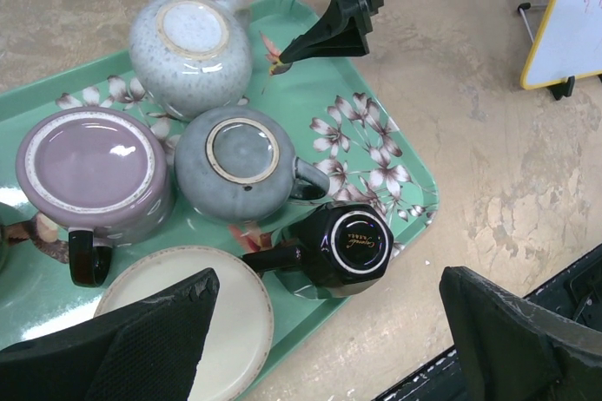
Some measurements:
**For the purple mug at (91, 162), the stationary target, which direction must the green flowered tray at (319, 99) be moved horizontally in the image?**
left

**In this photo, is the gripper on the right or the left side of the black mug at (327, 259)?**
right

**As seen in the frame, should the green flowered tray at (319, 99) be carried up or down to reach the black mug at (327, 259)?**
down

